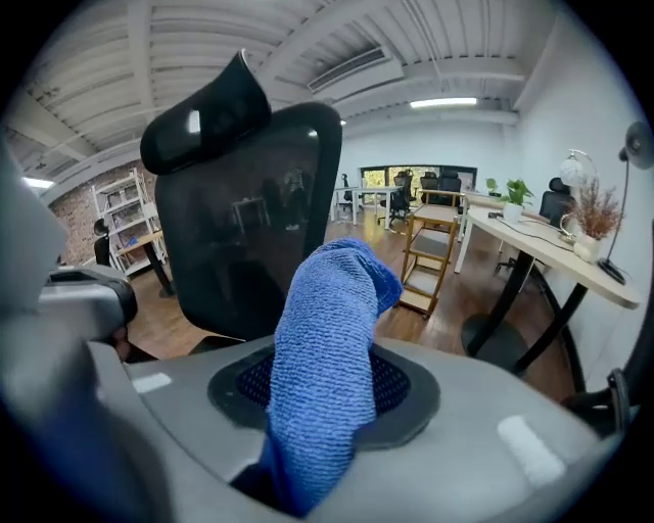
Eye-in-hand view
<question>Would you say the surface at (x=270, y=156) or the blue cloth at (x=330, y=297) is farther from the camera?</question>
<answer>The surface at (x=270, y=156).</answer>
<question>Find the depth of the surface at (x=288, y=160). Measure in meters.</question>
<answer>0.208 m.</answer>
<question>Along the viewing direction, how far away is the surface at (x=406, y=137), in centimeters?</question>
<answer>319.4 cm.</answer>
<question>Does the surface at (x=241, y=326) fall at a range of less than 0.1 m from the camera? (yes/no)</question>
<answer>No.</answer>
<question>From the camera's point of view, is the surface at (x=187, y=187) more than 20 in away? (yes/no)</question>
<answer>No.</answer>
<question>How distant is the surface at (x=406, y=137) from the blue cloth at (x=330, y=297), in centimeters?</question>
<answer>501.1 cm.</answer>
